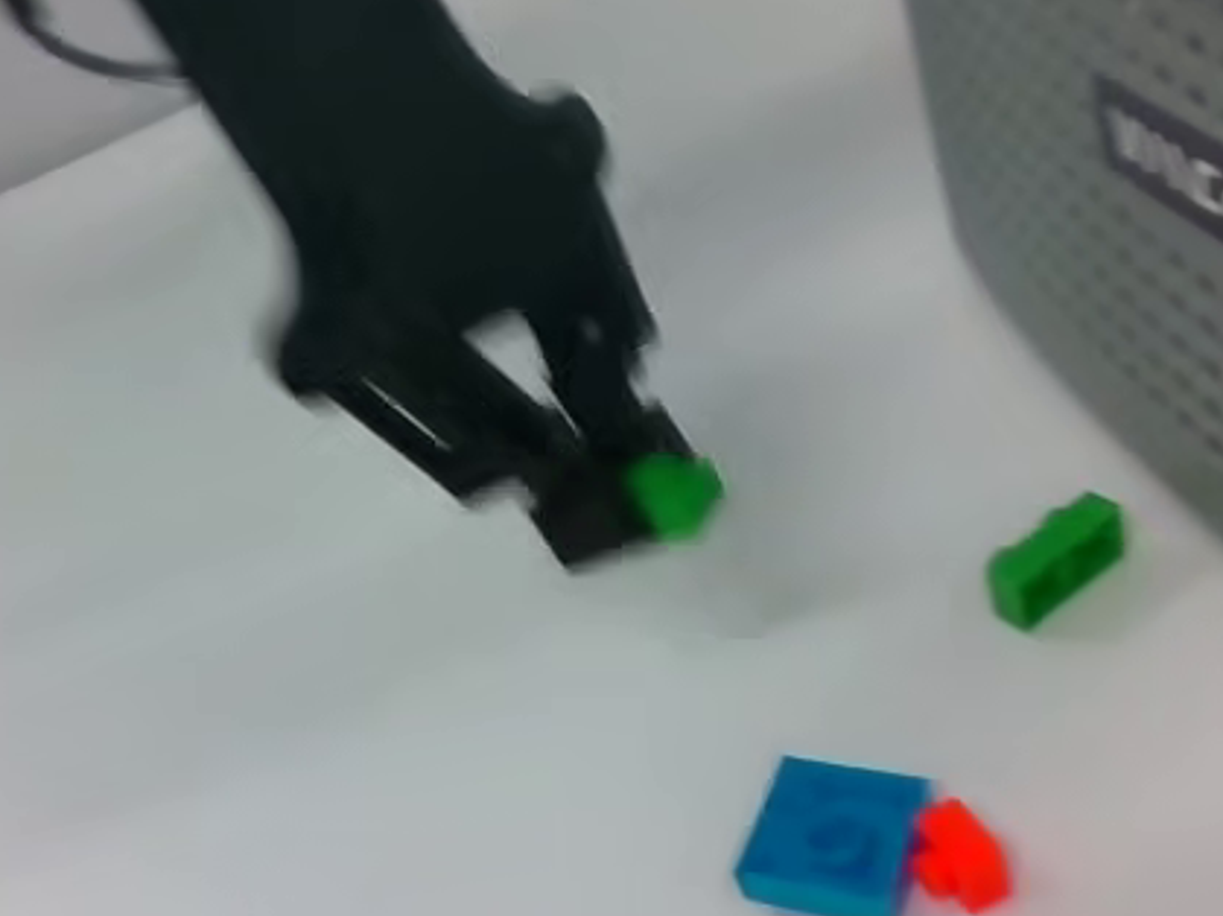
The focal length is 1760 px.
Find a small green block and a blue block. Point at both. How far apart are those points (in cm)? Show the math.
Small green block: pixel (1078, 541), depth ≈ 38.7 cm
Blue block: pixel (833, 835), depth ≈ 35.7 cm
Gap in the image plane ≈ 8.4 cm
Depth gap = 38.7 − 35.7 = 3.0 cm
Total distance = √(gap in the image plane² + depth gap²) = √(8.4² + 3.0²) = 8.9 cm
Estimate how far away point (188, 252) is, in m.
0.668
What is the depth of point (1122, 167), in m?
0.347
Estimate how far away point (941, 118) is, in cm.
44.5
